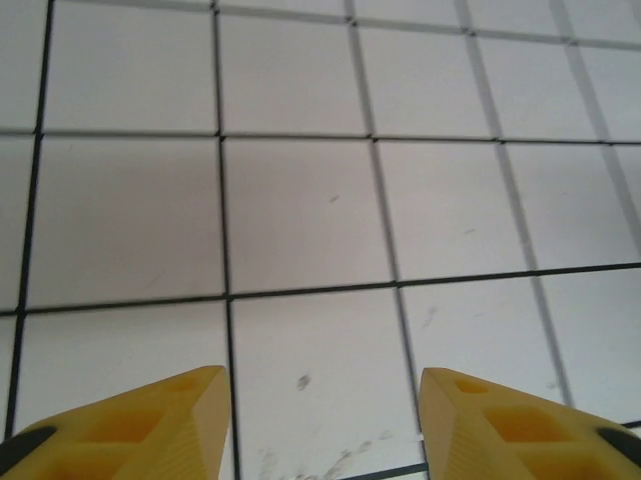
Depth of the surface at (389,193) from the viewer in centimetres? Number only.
25.7
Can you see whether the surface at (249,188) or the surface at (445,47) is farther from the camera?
surface at (445,47)
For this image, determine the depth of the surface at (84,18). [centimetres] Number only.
24.7
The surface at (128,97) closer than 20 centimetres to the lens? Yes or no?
No
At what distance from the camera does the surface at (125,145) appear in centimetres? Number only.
22.9
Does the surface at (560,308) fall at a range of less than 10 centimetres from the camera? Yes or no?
No
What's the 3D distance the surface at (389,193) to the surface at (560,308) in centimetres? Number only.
13.7
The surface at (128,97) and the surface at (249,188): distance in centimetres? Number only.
9.2
